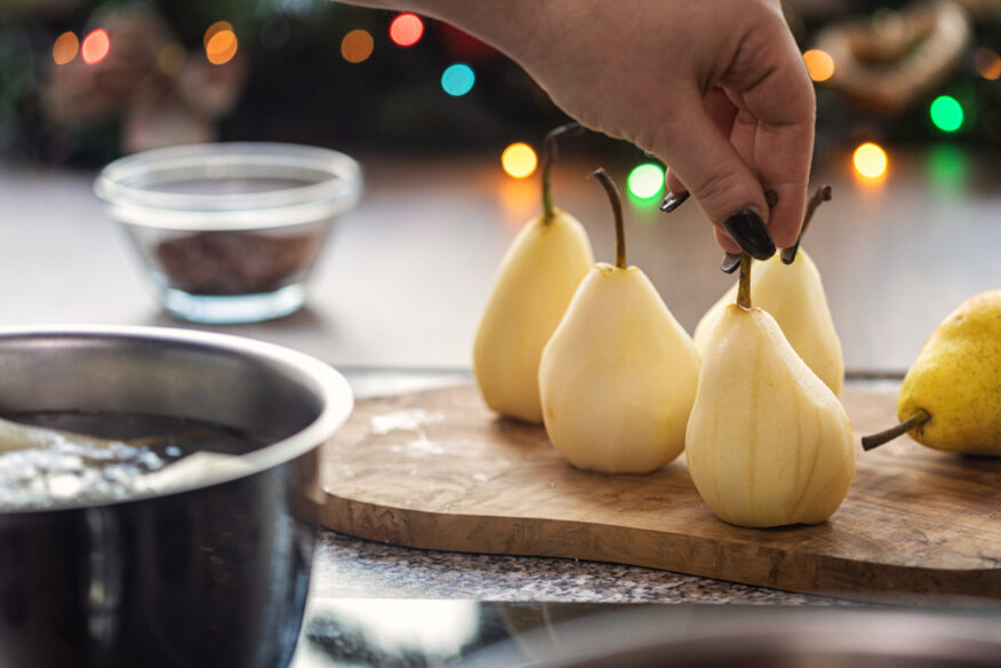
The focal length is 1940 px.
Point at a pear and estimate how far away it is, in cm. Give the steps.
Location: (617, 371)
Opposite edges: (602, 169), (619, 471)
Size in pixels = sqrt((619 - 602)^2 + (471 - 169)^2) = 302 px
True size: about 10.5 cm
Distance = focal length * true size / size in pixels = 1940 * 10.5 / 302 = 67.5 cm
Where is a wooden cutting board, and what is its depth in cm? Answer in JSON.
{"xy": [673, 530], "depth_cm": 63.3}
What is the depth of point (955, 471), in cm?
68.5
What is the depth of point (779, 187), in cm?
62.9
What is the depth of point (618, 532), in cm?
63.8
